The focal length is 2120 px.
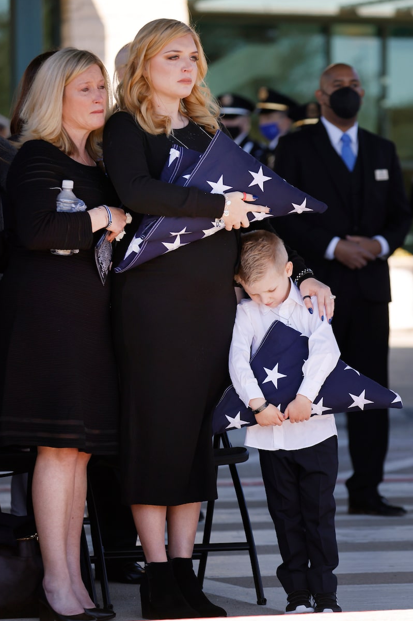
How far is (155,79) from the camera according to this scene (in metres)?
7.24

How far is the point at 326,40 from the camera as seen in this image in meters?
29.6

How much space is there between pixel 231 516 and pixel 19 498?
1.56m

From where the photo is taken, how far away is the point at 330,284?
10.9 m

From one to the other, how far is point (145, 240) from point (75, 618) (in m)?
1.23

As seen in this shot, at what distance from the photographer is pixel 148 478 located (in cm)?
706

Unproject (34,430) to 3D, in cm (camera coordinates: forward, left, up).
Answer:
(684, 55, -39)

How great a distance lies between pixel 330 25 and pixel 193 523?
22710 millimetres

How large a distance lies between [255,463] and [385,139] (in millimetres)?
3422

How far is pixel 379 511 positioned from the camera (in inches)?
431

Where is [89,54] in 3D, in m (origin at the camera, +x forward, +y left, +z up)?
(7.26, 0.40, 0.88)

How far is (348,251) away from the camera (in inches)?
422

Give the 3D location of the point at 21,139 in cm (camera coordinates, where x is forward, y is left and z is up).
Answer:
(716, 62, 58)

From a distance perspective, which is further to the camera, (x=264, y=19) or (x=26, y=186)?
(x=264, y=19)

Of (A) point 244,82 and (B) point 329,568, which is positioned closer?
(B) point 329,568

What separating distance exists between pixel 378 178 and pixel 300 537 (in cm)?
420

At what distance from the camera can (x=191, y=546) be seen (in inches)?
290

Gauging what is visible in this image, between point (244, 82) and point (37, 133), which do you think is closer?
point (37, 133)

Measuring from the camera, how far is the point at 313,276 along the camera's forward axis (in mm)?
7660

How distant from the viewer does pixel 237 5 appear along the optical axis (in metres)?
28.3

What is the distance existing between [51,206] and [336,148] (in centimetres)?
452
